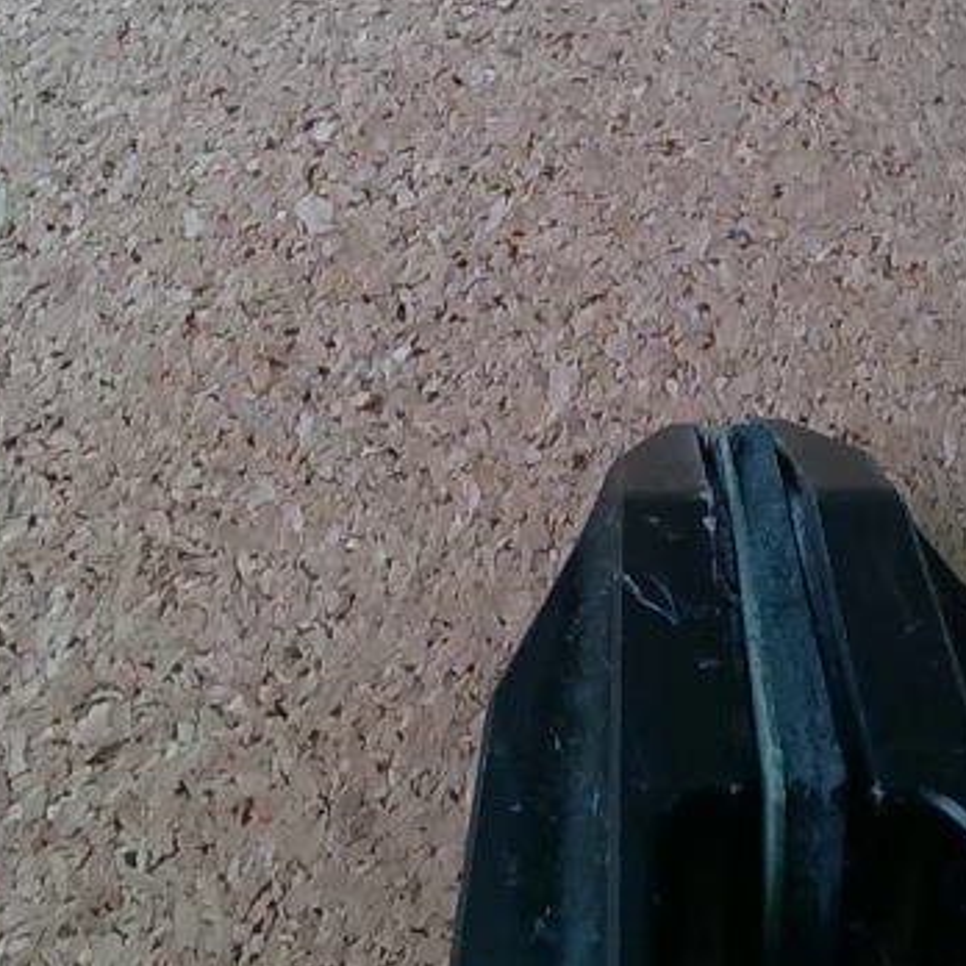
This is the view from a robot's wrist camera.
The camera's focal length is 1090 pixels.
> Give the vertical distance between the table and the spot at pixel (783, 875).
1.3 inches
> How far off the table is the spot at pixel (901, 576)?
1.2 inches
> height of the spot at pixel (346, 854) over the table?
0.0 inches
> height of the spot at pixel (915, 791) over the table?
1.5 inches
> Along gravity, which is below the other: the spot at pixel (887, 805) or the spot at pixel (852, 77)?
the spot at pixel (852, 77)
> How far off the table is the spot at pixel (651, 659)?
1.2 inches
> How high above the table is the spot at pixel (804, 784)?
1.4 inches
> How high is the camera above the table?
3.9 inches
